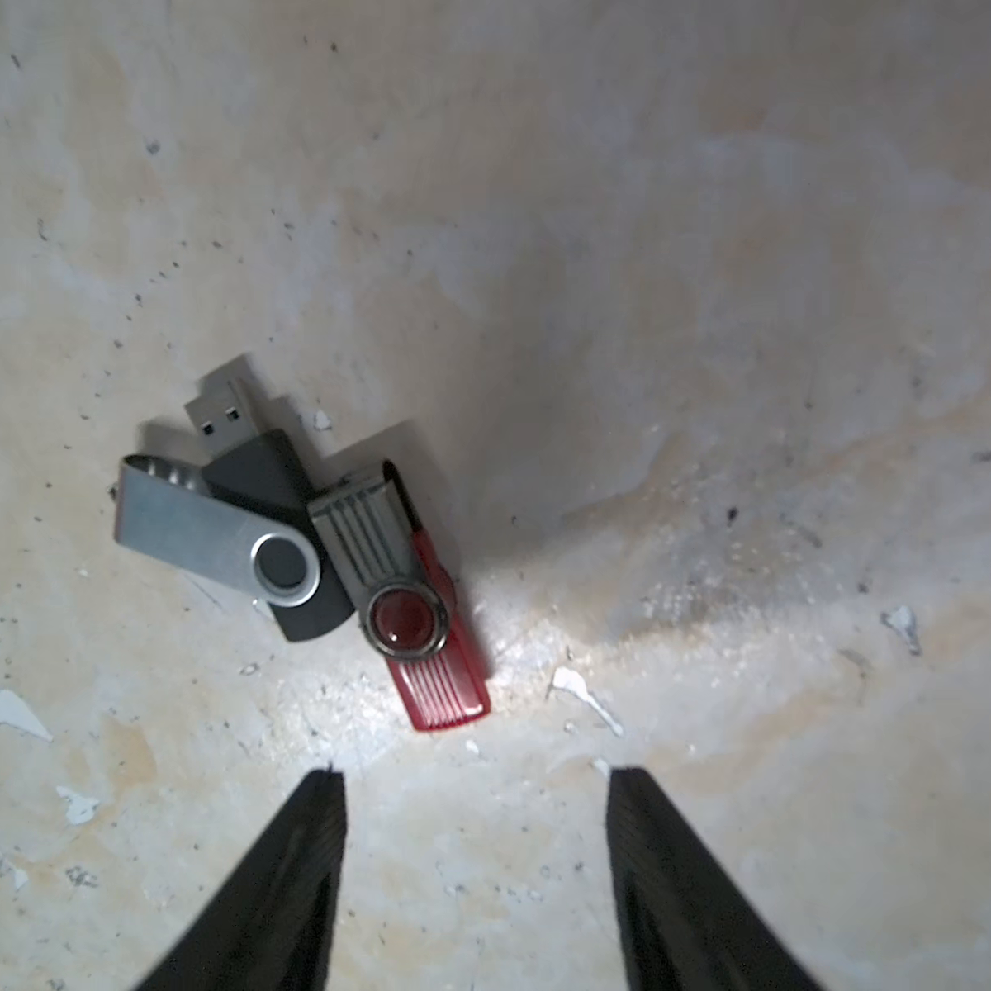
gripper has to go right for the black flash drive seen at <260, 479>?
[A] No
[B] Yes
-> [A] No
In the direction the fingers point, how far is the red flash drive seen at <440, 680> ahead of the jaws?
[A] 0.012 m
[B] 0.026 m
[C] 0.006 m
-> [B] 0.026 m
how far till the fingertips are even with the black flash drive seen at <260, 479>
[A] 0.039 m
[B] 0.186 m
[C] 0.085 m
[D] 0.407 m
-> [A] 0.039 m
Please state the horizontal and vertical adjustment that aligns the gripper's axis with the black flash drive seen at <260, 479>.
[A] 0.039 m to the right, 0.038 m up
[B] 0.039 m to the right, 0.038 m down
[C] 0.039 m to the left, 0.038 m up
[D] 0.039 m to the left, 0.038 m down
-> [C] 0.039 m to the left, 0.038 m up
